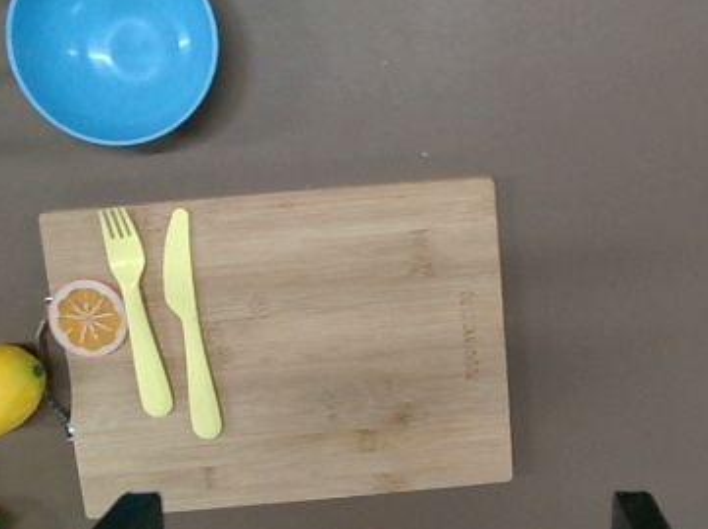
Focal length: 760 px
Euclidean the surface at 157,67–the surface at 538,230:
299 mm.
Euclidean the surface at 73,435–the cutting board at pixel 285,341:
176 mm.
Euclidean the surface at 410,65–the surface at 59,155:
264 mm.
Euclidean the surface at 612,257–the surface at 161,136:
347 mm.
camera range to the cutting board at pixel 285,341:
576 mm.
